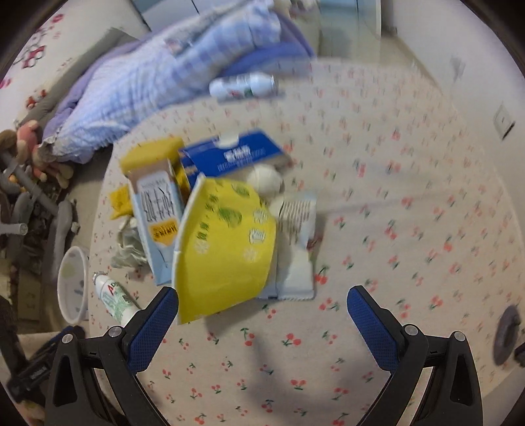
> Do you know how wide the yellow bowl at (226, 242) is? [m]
Around 0.068 m.
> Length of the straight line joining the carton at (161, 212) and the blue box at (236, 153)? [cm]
Around 9.5 cm.
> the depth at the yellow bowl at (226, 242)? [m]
Around 0.142 m.
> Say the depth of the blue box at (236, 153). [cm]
Around 19.4 cm.
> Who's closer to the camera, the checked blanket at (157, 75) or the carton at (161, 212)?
The carton.
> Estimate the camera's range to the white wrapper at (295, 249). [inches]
Around 7.1 in.
